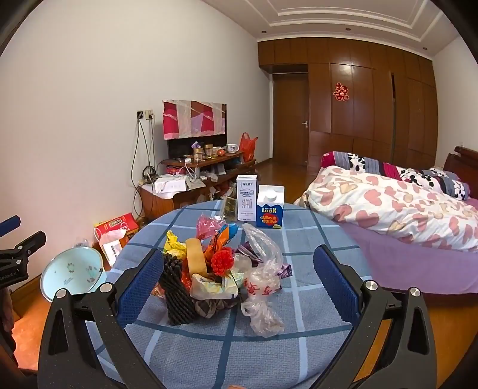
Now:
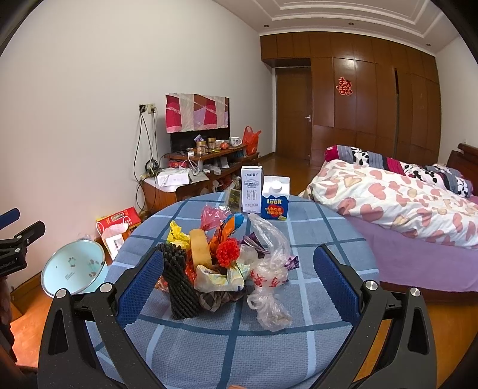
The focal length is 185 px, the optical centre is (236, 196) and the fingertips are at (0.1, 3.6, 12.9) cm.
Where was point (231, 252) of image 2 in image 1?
[225, 262]
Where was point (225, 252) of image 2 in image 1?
[220, 261]
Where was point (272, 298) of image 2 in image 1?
[264, 306]
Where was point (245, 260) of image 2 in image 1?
[239, 269]
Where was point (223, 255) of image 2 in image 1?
[217, 264]
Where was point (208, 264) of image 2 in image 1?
[203, 273]
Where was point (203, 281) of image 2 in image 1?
[198, 289]
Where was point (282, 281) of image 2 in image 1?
[275, 289]
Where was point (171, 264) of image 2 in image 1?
[168, 273]
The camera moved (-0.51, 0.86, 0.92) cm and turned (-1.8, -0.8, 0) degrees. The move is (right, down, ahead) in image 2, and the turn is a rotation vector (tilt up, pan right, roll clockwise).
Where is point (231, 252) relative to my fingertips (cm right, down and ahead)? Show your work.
Match in image 1: (225, 262)
Lens distortion: small
Corrected for the turn = (225, 262) rotated by (1.8, 0.8, 0) degrees = (228, 255)
Shift in x = 228 - 231 = -3 px, too small to triangulate
Estimated depth: about 26.0 cm
Right of the camera: about -0.8 cm
Down from the camera: about 8.2 cm
From the fingertips = (right, down, depth) - fingertips = (-0.8, 8.2, 26.0) - (0.1, 3.6, 12.9) = (-0.9, 4.6, 13.1) cm
Between the fingers? no
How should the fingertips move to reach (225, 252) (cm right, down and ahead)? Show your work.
Match in image 1: (220, 261)
Lens distortion: small
Corrected for the turn = (220, 261) rotated by (1.8, 0.8, 0) degrees = (223, 254)
Shift in x = 223 - 225 = -2 px, too small to triangulate
Estimated depth: about 25.7 cm
Right of the camera: about -1.6 cm
Down from the camera: about 8.1 cm
From the fingertips = (right, down, depth) - fingertips = (-1.6, 8.1, 25.7) - (0.1, 3.6, 12.9) = (-1.7, 4.5, 12.8) cm
Between the fingers? no
